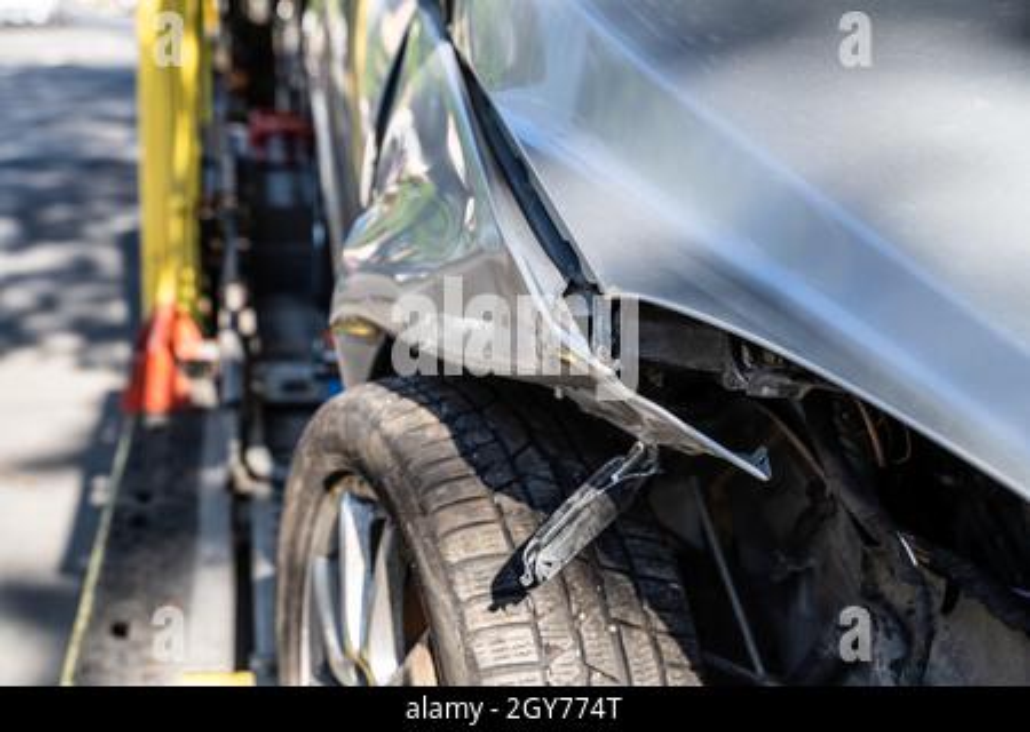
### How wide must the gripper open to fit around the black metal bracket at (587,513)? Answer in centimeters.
It measures about 4 centimeters.

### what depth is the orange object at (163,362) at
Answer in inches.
That's 144 inches.

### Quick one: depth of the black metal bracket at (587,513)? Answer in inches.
74 inches.

